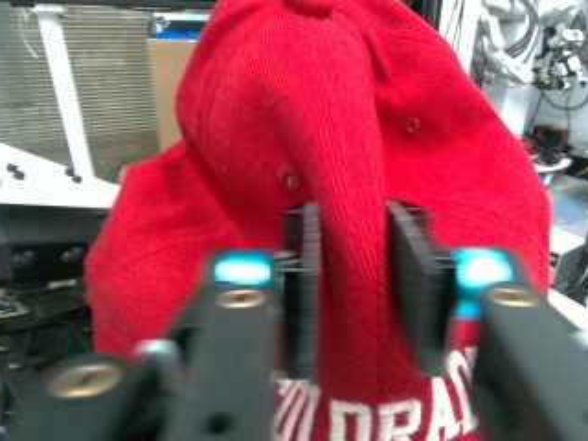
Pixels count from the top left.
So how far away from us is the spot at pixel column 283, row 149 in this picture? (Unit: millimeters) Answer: 125 mm from the camera.
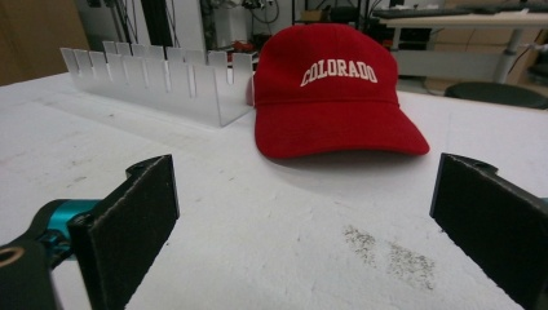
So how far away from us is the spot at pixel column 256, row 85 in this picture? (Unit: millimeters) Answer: 326 mm from the camera.
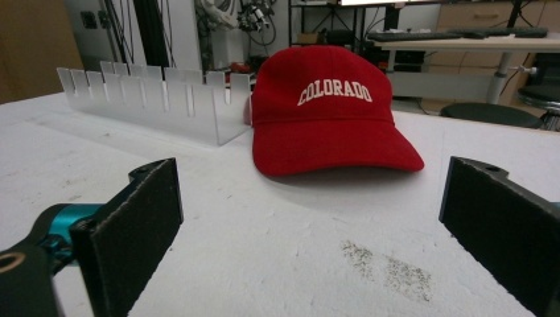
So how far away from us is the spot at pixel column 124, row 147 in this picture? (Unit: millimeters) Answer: 320 mm from the camera.
